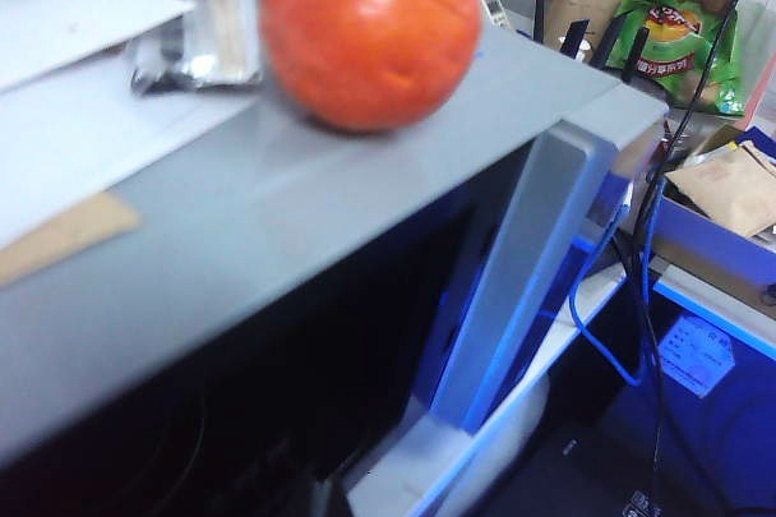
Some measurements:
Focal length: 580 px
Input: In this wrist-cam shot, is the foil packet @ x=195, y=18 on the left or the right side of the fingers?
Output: left
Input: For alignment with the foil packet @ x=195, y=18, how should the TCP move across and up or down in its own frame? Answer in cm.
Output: left: 7.1 cm; up: 4.7 cm
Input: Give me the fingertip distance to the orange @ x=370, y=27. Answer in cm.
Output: 13.0 cm
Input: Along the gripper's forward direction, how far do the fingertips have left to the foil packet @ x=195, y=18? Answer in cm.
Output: 20.3 cm
